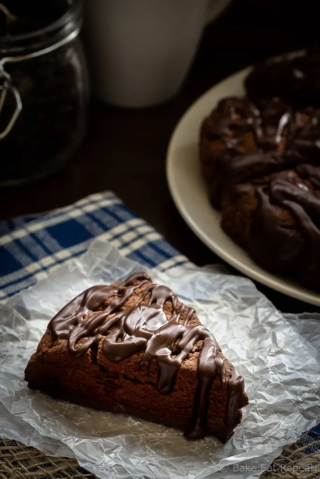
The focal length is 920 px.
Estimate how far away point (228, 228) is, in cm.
52.6
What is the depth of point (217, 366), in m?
0.41
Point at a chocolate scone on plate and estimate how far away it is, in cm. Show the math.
Position in the image: (140, 360)
Edge pixels: (48, 326), (247, 399)
Span in the image = sqrt((247 - 48)^2 + (399 - 326)^2) = 212 px
Actual span ≈ 9.8 cm
Depth = focal length * actual span / span in the image = 920 * 9.8 / 212 = 42.5 cm
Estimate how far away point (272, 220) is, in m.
0.49
